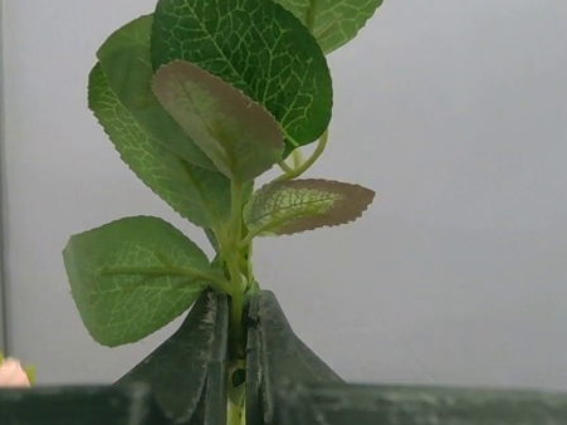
1. depth check: the point at column 172, row 33 vs the point at column 361, row 374, which is farther
the point at column 361, row 374
2. How far is the point at column 44, row 323 beyond the point at column 253, row 55 as seen from the camera?
61.4 centimetres
3. how far away is the point at column 24, row 408 from the camera in this shot
3.2 centimetres
4. Guess how far the point at column 389, row 245 is from the lens.
63.8 centimetres
5. How far apart are the point at column 389, row 245 and the point at column 253, row 55 in real space, point to point?
54.8 centimetres
6. Tell me the distance from the viewpoint to the point at column 389, row 59.
61.4 centimetres
